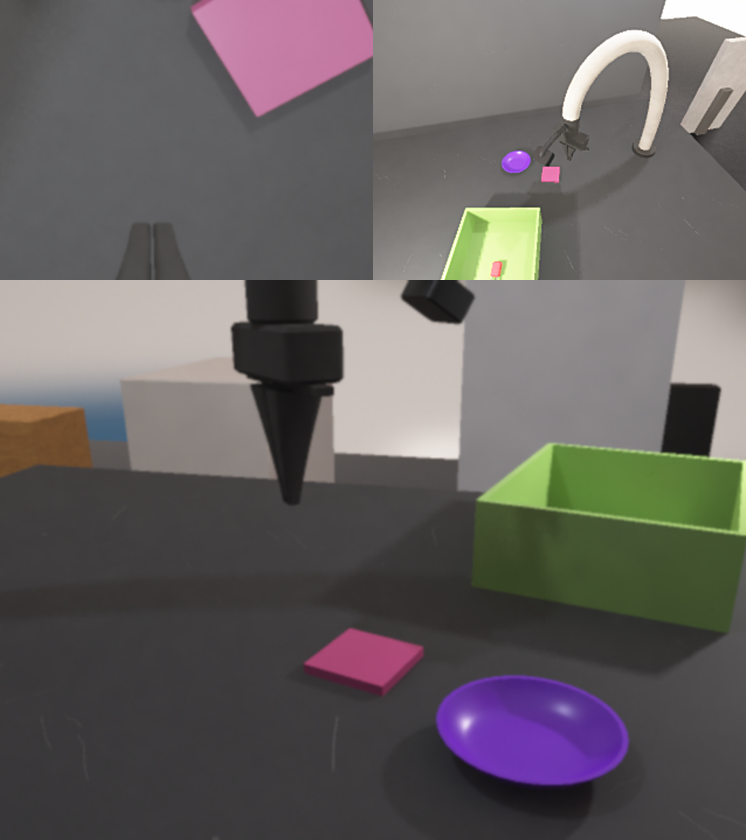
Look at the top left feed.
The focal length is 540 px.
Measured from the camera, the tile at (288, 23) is 0.242 m away.
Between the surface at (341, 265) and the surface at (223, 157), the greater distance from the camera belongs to the surface at (341, 265).
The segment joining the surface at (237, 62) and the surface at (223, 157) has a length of 0.059 m.
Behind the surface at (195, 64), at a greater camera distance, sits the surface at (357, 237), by 0.069 m.
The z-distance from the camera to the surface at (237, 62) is 0.250 m.
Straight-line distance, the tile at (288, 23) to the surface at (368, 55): 0.041 m.
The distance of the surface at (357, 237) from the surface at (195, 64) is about 0.150 m.
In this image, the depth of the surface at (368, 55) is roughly 0.254 m.
